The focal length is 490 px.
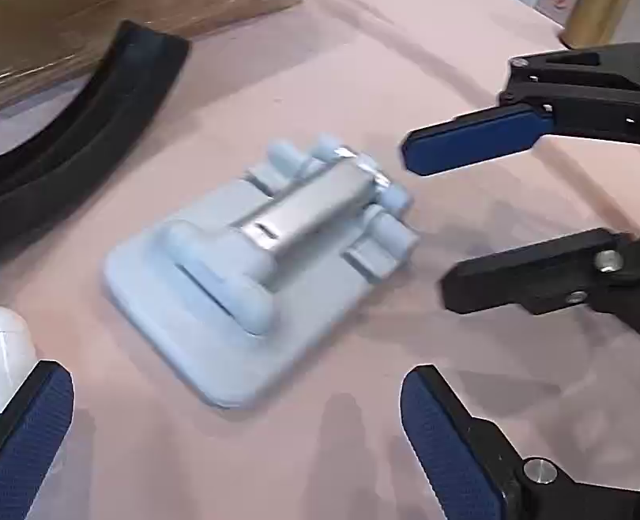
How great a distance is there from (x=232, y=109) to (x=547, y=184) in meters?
0.184

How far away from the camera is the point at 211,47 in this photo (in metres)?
0.238

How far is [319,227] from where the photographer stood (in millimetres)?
160

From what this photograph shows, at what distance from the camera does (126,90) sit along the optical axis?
166 mm

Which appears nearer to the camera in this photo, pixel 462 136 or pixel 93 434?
pixel 93 434

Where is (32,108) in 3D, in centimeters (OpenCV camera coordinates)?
(-11.8, -6.3, 17.0)

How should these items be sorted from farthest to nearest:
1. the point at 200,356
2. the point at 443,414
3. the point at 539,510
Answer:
the point at 200,356 → the point at 443,414 → the point at 539,510

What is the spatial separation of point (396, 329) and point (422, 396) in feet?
0.214

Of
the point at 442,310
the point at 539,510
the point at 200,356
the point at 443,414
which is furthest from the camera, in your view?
the point at 442,310

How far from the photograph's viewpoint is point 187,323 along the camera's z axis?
0.136 meters

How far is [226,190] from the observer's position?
17.1 cm

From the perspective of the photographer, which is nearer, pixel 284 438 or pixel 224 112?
pixel 284 438

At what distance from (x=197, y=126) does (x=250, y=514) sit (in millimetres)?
153

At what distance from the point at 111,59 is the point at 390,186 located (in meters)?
0.120

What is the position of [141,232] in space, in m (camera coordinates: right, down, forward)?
(-0.057, -0.009, 0.148)

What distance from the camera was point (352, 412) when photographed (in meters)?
0.146

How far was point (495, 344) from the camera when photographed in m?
0.177

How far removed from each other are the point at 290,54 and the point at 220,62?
0.046 m

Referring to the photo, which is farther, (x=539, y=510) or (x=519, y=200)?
(x=519, y=200)

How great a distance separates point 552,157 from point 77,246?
276 mm

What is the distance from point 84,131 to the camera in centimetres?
15.7

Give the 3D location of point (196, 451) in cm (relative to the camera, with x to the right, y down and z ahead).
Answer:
(-3.2, 5.3, 12.3)

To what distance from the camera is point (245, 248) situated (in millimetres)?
144
